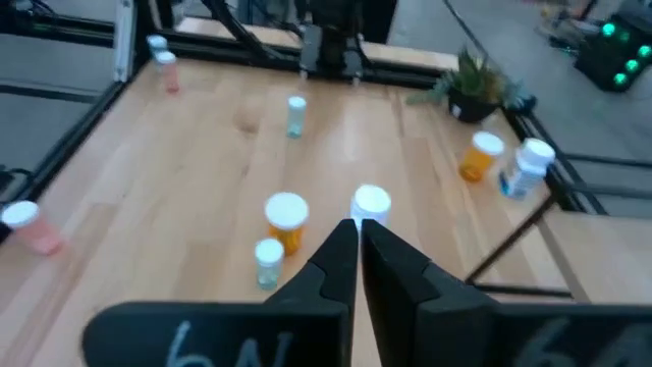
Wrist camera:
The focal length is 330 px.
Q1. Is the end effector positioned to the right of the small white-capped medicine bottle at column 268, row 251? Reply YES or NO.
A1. YES.

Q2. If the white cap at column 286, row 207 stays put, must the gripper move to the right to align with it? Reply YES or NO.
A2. NO.

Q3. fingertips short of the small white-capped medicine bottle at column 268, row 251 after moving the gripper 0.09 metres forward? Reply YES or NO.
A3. YES.

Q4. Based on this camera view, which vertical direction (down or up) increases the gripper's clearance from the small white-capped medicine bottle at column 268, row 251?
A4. up

